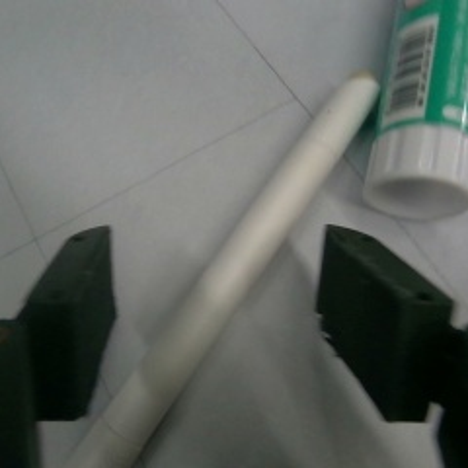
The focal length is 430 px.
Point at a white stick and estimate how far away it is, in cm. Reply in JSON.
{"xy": [108, 449], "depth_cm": 10.0}
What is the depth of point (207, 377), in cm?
10.9
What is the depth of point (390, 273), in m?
0.072
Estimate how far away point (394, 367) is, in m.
0.068
